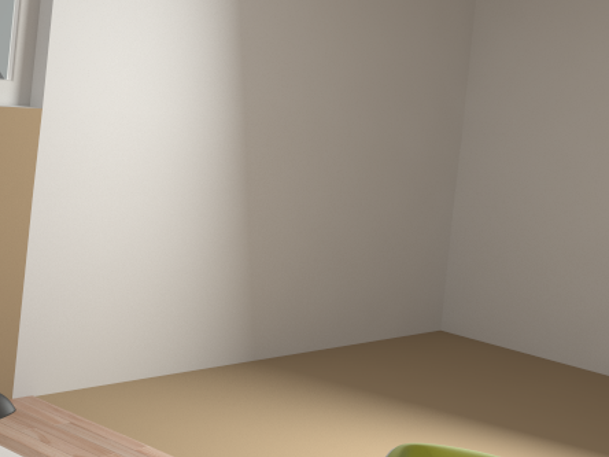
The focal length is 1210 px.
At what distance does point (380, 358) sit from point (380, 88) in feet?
5.15

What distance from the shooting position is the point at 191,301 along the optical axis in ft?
20.6

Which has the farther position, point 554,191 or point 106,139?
point 554,191

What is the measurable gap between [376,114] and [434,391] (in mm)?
1689

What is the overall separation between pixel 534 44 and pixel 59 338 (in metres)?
3.51

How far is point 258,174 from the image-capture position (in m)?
6.47

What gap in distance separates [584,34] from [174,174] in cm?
277

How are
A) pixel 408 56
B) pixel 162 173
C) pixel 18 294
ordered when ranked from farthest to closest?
pixel 408 56 → pixel 162 173 → pixel 18 294

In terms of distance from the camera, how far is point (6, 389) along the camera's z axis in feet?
18.1

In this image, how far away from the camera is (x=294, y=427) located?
556cm

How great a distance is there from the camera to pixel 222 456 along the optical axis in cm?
507

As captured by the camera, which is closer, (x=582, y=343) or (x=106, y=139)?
(x=106, y=139)

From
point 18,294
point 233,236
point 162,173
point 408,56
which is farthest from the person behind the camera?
point 408,56

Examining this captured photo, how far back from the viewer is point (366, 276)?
7.32m

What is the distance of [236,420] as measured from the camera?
5.58 meters

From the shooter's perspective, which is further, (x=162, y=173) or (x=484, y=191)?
(x=484, y=191)

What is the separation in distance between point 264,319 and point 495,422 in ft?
4.66

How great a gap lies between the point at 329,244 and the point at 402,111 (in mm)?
965

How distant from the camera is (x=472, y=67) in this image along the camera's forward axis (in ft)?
25.4

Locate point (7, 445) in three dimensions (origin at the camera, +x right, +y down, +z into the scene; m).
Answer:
(-1.17, 0.85, 4.92)

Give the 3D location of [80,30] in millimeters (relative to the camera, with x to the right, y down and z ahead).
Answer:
(-1020, -898, 5438)

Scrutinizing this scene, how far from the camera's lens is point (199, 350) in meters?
6.37

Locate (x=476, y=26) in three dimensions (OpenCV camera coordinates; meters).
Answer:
(1.12, -1.30, 7.71)
